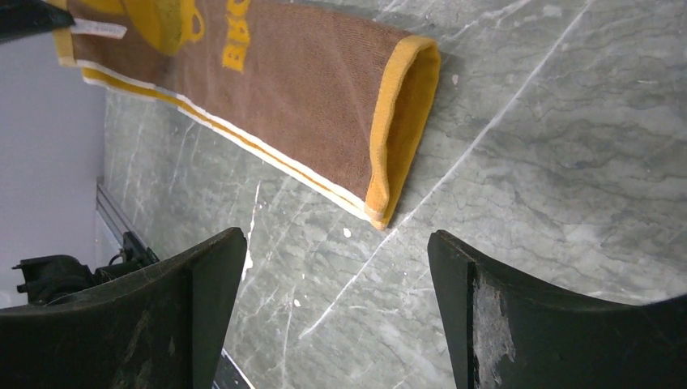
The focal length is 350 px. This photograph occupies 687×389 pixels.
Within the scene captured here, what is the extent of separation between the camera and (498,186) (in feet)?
0.620

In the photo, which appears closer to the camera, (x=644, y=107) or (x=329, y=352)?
(x=644, y=107)

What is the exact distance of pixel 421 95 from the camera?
20.5cm

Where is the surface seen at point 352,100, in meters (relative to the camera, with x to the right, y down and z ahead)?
(0.002, -0.062, 0.239)

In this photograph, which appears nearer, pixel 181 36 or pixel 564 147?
pixel 564 147

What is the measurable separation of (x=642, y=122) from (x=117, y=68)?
0.466 m

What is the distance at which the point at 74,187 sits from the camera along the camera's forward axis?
689 mm

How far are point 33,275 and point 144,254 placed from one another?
0.136 meters

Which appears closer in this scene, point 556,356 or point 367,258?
point 556,356

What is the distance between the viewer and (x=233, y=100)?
33.7cm

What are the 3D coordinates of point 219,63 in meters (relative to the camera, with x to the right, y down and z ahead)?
(-0.130, -0.128, 0.347)

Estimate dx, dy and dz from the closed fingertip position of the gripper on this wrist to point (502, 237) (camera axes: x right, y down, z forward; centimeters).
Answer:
(8.9, 0.6, 4.1)

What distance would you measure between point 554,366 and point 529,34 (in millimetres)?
165

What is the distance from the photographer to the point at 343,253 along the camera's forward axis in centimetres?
26.9

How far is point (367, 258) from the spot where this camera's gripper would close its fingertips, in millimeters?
111

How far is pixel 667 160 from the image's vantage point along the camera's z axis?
14.3cm

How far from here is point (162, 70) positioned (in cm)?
40.8

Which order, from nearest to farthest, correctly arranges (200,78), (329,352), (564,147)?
(564,147)
(329,352)
(200,78)

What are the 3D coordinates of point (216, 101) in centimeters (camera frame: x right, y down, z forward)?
(-13.6, -9.3, 35.8)

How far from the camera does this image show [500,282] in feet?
0.279

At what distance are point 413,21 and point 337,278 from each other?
0.621 ft

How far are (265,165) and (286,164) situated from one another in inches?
1.42

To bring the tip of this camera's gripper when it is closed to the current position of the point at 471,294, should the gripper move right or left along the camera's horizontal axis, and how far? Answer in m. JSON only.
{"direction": "right", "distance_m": 0.039}

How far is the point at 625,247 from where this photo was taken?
0.507 ft

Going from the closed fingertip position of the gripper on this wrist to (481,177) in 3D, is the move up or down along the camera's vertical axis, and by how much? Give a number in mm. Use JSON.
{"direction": "up", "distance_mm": 27}

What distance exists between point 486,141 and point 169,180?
0.429m

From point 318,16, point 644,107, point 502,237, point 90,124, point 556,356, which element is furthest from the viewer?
point 90,124
